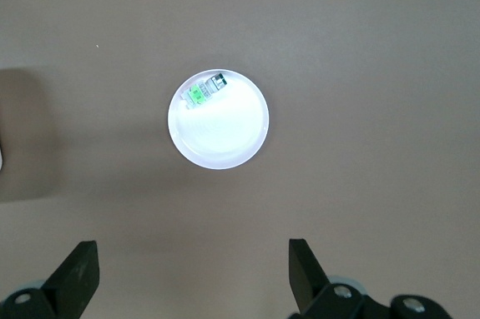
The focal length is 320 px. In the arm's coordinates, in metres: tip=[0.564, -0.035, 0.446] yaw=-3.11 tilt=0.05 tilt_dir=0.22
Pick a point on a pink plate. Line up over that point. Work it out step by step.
Pink plate: at (225, 140)
Going straight down, the gripper lands at: (219, 130)
Offset right in the picture ≈ 0.011 m
Offset up in the picture ≈ -0.019 m
Picture right, in the arm's axes = (cos(yaw), sin(yaw)) = (cos(-3.11), sin(-3.11)) = (-1.000, -0.032)
Picture up, in the arm's axes = (-sin(yaw), cos(yaw)) = (0.032, -1.000)
Move = offset right × picture right + offset up × picture up = 0.011 × (-1.000, -0.032) + (-0.019) × (0.032, -1.000) = (-0.012, 0.019) m
New position = tip + move = (0.564, -0.035) + (-0.012, 0.019) = (0.552, -0.016) m
Distance to move = √((-0.012)² + 0.019²) = 0.022 m
Lined up to begin with (within 0.02 m)? 0.022 ≥ 0.02, so no
